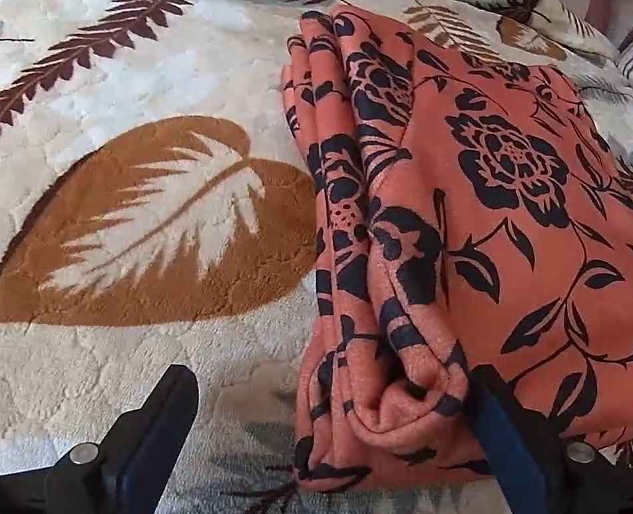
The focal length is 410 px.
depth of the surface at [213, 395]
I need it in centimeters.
12 centimeters
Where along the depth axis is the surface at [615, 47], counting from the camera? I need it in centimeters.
50 centimeters
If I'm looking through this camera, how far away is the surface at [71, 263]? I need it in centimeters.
13 centimeters
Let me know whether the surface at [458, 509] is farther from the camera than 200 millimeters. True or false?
False
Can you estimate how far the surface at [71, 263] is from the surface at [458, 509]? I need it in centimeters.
17 centimeters
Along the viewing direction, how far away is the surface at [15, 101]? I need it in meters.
0.17 meters
